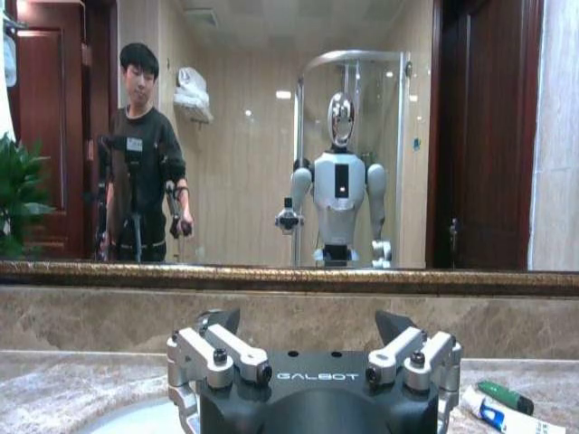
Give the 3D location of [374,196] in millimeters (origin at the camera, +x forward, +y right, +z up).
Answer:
(863, 239, 55)

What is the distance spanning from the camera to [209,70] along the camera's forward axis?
4.828ft

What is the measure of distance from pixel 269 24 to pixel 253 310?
133.6 cm

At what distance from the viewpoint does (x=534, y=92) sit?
62.6 centimetres

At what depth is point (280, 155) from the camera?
147.7 centimetres

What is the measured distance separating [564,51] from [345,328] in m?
0.617

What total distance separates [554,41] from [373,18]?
38.84 inches

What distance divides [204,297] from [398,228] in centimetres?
94.5

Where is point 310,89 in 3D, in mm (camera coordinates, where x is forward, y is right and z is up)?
(1437, 81, 489)

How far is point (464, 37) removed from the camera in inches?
35.57

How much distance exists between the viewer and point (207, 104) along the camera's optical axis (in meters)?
1.333

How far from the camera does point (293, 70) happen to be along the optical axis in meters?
1.489

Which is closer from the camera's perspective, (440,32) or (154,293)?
(154,293)

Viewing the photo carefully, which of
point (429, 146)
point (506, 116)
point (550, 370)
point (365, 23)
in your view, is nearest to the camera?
point (550, 370)

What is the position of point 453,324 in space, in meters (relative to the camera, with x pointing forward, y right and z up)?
(0.422, 0.232, -0.112)

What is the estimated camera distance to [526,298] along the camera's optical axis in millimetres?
426

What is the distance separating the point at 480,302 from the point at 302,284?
0.860 feet

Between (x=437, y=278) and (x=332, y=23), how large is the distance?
1.316 metres

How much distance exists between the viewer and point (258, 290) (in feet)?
1.367

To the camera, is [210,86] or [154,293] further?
[210,86]

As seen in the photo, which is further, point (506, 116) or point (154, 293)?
point (506, 116)

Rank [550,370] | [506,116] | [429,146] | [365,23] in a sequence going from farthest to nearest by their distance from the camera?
[365,23] → [429,146] → [506,116] → [550,370]

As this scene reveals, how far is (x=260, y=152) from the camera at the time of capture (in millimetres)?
1469
